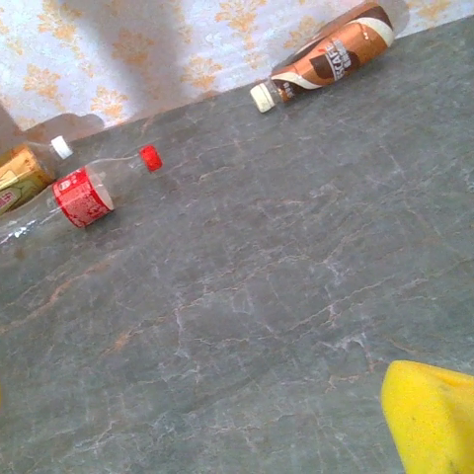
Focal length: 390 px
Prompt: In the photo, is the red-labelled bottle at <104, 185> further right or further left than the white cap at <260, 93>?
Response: left

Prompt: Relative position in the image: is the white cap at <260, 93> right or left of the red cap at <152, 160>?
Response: right

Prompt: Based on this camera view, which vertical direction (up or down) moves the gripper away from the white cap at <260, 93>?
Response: down

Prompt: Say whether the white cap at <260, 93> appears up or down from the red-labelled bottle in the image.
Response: up

